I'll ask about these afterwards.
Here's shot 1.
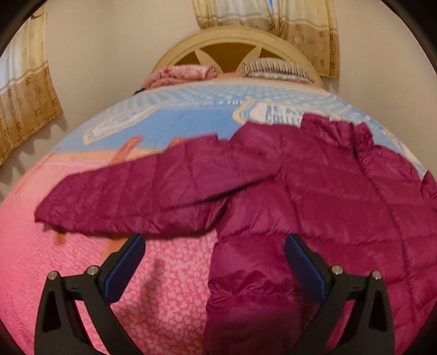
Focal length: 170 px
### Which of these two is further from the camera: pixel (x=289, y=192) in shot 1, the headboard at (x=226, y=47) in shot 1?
the headboard at (x=226, y=47) in shot 1

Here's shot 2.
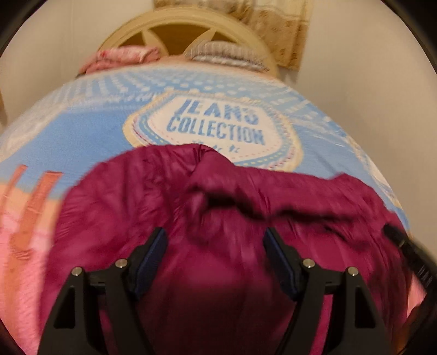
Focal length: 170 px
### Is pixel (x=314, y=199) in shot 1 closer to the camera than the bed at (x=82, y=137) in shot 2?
yes

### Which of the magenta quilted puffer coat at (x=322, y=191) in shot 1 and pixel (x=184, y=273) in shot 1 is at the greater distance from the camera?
the magenta quilted puffer coat at (x=322, y=191) in shot 1

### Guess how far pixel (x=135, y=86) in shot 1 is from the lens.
about 1632 mm

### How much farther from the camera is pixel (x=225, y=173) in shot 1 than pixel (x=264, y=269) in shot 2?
68 mm

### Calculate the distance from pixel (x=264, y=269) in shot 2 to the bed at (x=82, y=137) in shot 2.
about 332 mm

